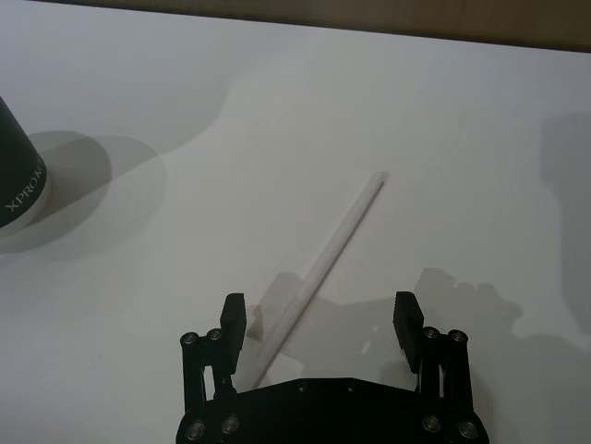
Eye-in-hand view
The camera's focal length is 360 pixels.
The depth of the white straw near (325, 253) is 20.8 cm.
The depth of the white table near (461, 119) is 26.9 cm.
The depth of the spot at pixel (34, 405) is 16.5 cm.
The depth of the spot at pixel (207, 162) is 24.2 cm.
